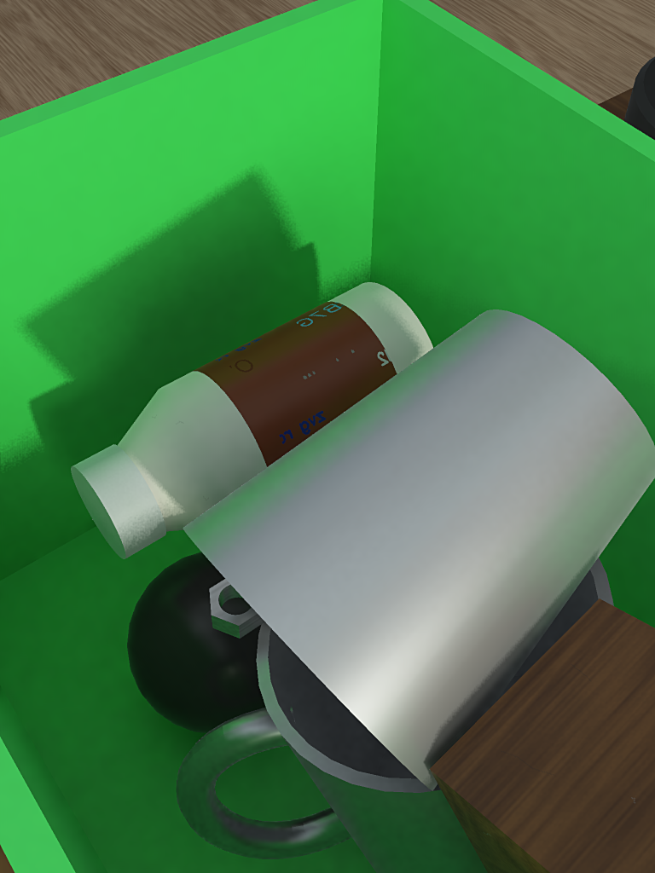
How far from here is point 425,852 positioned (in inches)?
8.64

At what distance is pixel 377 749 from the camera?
0.993ft

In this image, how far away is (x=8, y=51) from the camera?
6.900 ft

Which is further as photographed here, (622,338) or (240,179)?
(240,179)

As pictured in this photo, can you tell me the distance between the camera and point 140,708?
0.322 metres

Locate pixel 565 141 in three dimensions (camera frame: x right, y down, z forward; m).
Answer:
(0.062, -0.077, 0.253)

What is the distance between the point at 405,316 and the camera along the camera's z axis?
0.291 meters

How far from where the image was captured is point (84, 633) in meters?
0.339

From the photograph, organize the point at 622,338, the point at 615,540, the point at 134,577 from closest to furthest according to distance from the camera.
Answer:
the point at 622,338, the point at 615,540, the point at 134,577

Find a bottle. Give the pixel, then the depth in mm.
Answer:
(245,414), 268 mm

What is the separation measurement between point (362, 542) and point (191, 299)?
0.541 ft

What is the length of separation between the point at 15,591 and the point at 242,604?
0.109 m

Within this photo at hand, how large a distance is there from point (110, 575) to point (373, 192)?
0.167 metres

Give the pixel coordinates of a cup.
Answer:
(437, 528)

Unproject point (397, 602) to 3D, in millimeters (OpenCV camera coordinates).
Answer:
(12, 29, 172)

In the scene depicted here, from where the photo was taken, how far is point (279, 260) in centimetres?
33.3

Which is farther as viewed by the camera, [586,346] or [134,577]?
[134,577]

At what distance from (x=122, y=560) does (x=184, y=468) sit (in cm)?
10.7

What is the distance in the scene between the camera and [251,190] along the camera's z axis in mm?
303
